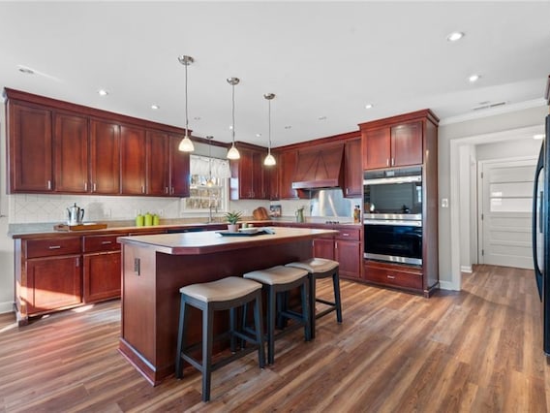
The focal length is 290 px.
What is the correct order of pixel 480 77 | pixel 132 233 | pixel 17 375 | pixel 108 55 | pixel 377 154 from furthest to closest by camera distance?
pixel 377 154
pixel 132 233
pixel 480 77
pixel 108 55
pixel 17 375

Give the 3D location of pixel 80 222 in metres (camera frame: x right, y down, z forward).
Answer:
(-2.47, 0.20, 3.53)

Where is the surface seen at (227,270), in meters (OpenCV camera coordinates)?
(-0.42, 0.56, 2.47)

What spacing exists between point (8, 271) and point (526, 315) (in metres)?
5.97

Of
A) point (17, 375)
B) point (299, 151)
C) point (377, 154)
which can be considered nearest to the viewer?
point (17, 375)

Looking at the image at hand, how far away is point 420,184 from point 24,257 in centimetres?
484

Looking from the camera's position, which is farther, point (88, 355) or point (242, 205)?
point (242, 205)

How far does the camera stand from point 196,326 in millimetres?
2224

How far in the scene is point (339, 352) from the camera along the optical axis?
2459 mm

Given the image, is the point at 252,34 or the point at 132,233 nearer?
the point at 252,34

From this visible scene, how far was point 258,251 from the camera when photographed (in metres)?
2.78

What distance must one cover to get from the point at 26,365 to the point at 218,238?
5.80ft

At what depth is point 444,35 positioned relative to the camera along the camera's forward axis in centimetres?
226

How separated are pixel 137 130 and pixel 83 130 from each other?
2.32ft

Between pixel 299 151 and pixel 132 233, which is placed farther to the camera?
pixel 299 151

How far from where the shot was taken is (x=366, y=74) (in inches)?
113

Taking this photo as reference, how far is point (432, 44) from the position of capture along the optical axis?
236 centimetres

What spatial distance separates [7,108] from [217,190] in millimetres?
3347

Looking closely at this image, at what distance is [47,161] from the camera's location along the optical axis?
3317 mm

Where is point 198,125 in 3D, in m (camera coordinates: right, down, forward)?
(-1.22, -1.29, 4.52)

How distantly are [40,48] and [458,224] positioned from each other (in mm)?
5261

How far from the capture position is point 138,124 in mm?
4144

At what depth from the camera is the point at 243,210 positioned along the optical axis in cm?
618
